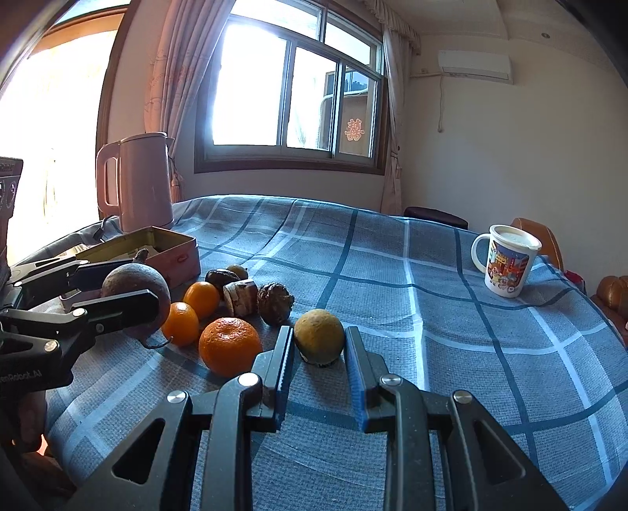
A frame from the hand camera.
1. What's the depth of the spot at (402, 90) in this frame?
1.742 m
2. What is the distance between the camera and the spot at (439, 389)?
0.154 m
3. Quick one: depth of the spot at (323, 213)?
0.463 m
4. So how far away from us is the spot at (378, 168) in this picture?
2.189 m
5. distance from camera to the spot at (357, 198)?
2.095 m
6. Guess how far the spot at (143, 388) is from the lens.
0.129 m
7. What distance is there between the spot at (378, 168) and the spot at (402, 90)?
0.882 m
